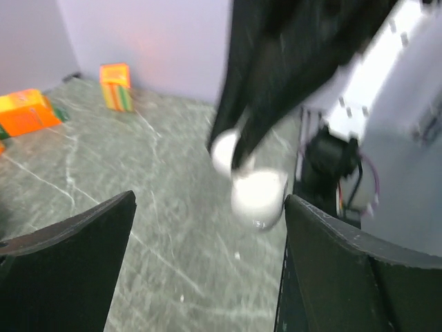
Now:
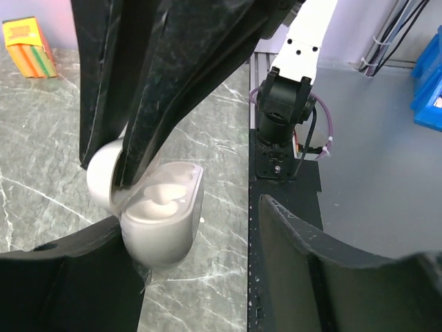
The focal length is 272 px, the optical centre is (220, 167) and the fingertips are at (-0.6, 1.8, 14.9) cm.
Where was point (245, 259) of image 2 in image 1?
[275, 303]
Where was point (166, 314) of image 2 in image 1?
out of view
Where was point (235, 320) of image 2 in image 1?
out of view
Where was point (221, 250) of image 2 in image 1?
[252, 289]
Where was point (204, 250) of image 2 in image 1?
[235, 286]
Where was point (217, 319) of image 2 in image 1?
out of view
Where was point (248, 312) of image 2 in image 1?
out of view
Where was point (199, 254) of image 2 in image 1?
[230, 289]
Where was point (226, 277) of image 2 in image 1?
[254, 317]
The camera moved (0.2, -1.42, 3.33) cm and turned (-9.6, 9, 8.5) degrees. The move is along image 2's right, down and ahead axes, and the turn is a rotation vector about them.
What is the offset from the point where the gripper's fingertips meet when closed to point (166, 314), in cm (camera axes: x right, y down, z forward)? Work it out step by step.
Match in image 1: out of view, so can't triangulate
Estimated depth ~ 34.2 cm
Right of the camera ~ -6.9 cm
Down from the camera ~ 18.7 cm
From the fingertips = (right, down, depth) - fingertips = (-6.9, 18.7, 34.2) - (-0.6, 1.8, 14.9) = (-6.3, 16.9, 19.3) cm
Between the fingers? no
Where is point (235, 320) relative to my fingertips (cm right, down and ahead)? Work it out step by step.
Match in image 1: out of view, so can't triangulate
Estimated depth ~ 34.3 cm
Right of the camera ~ 2.0 cm
Down from the camera ~ 19.5 cm
From the fingertips = (right, down, depth) - fingertips = (2.0, 19.5, 34.3) - (-0.6, 1.8, 14.9) = (2.6, 17.7, 19.4) cm
Between the fingers? no
